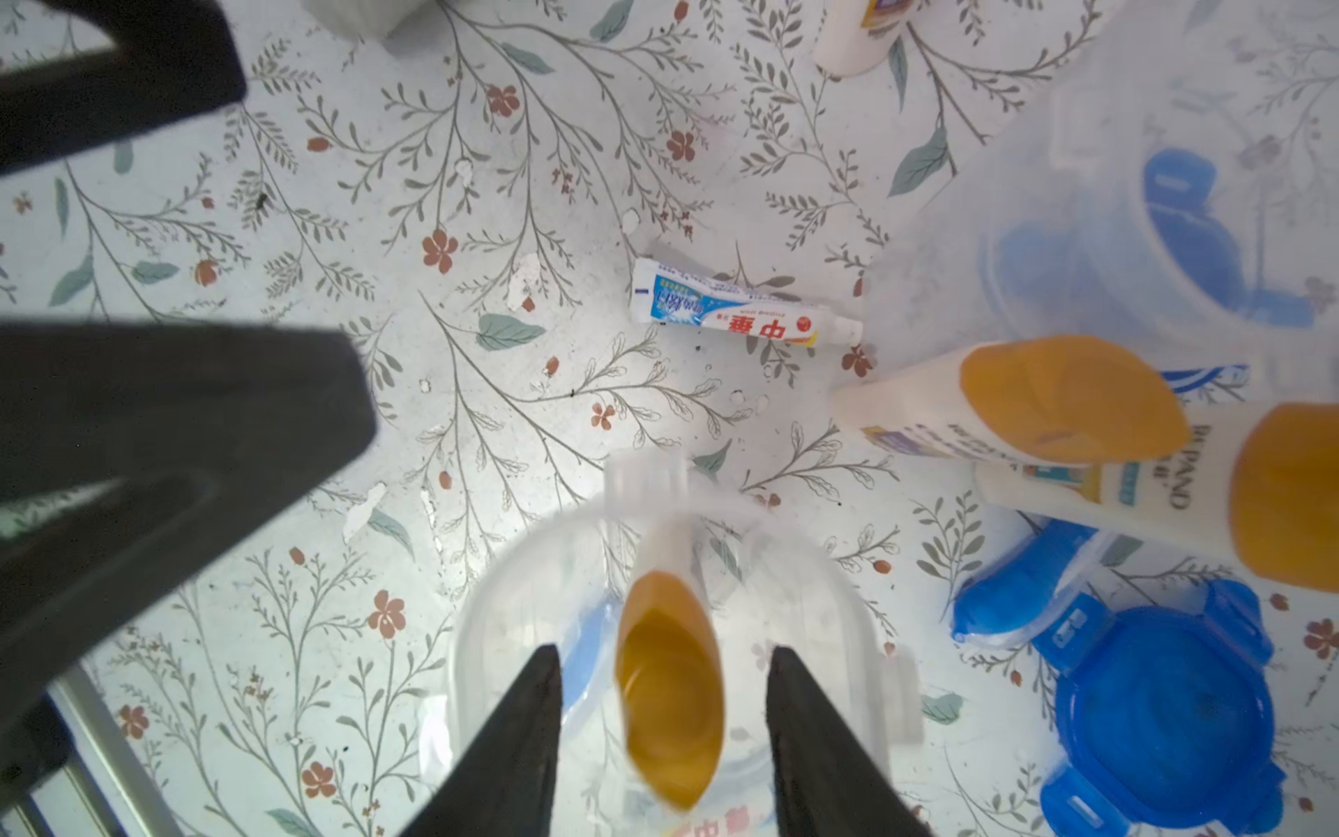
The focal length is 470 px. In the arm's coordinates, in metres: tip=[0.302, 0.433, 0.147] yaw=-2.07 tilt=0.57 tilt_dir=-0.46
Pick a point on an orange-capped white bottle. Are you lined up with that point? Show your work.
Orange-capped white bottle: at (671, 688)
Spot straight below the gripper: (667, 676)
Error right in the picture ≈ 0.001 m
Error up in the picture ≈ -0.003 m
Picture right, in the arm's axes = (cos(yaw), sin(yaw)) = (cos(-2.07), sin(-2.07)) = (-0.479, -0.878)
Picture up, in the arm's axes = (-sin(yaw), cos(yaw)) = (0.878, -0.479)
Move = error right · picture right + error up · picture up = 0.001 · (-0.479, -0.878) + (-0.003) · (0.878, -0.479) = (-0.003, 0.001) m
New position = tip + move = (0.302, 0.433) + (-0.003, 0.001) = (0.299, 0.434) m
Length of the move = √((-0.003)² + 0.001²) = 0.003 m
Lined up (within 0.02 m)? 0.003 < 0.02, so yes
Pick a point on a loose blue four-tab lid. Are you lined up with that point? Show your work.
Loose blue four-tab lid: at (1159, 702)
Spot straight below the gripper: (667, 676)
Error right in the picture ≈ 0.219 m
Error up in the picture ≈ -0.057 m
Picture right, in the arm's axes = (cos(yaw), sin(yaw)) = (cos(-2.07), sin(-2.07)) = (-0.479, -0.878)
Picture up, in the arm's axes = (-sin(yaw), cos(yaw)) = (0.878, -0.479)
Move = error right · picture right + error up · picture up = 0.219 · (-0.479, -0.878) + (-0.057) · (0.878, -0.479) = (-0.155, -0.165) m
New position = tip + move = (0.302, 0.433) + (-0.155, -0.165) = (0.147, 0.268) m
Length of the move = √((-0.155)² + (-0.165)²) = 0.226 m
Lined up (within 0.02 m)? 0.226 ≥ 0.02, so no
